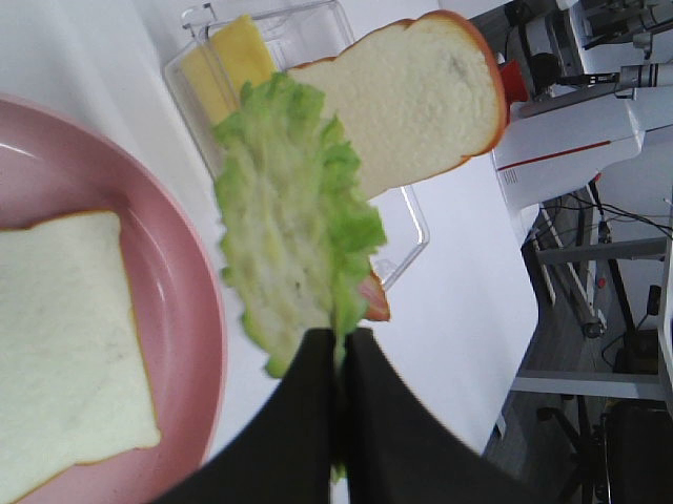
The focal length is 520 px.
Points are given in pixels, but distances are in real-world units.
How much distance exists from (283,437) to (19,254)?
0.17 metres

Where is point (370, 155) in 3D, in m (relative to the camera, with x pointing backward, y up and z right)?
(-0.363, 0.051, 0.025)

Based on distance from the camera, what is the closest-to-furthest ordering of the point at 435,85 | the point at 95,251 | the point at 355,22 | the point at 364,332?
the point at 364,332, the point at 95,251, the point at 435,85, the point at 355,22

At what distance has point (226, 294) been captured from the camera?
0.31 meters

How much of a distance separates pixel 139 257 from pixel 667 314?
5.567 feet

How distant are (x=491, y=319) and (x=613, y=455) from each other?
204.2cm

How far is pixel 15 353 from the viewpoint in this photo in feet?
0.64

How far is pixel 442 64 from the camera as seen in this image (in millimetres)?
321

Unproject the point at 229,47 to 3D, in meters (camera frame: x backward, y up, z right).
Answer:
(-0.256, 0.089, -0.051)

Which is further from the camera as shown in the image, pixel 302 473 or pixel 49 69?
pixel 49 69

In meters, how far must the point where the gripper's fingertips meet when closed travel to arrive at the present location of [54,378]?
0.14

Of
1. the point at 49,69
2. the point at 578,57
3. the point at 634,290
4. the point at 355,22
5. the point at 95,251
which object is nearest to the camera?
the point at 95,251

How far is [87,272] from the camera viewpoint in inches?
8.72

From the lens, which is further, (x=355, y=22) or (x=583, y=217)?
(x=583, y=217)

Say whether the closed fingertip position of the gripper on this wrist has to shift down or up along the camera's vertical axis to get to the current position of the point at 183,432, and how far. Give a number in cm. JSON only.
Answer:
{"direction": "down", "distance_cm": 6.5}

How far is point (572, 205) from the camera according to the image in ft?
10.02

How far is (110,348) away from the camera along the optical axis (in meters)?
0.23

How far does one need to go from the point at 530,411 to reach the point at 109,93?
249.5cm

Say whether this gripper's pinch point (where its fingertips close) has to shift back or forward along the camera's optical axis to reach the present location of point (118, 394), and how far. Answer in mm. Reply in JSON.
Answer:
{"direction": "forward", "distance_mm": 103}

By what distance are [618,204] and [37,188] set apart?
11.821 ft

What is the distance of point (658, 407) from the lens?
7.138 ft

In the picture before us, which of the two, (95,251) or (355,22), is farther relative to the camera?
(355,22)

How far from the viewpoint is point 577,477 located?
2.33 m

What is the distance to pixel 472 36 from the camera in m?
0.31

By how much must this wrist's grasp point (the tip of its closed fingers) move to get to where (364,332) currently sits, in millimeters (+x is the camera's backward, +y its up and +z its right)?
(7, 9, 7)

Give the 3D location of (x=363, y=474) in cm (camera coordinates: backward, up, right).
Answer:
(-7.3, -3.4, 0.4)

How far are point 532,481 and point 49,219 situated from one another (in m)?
2.53
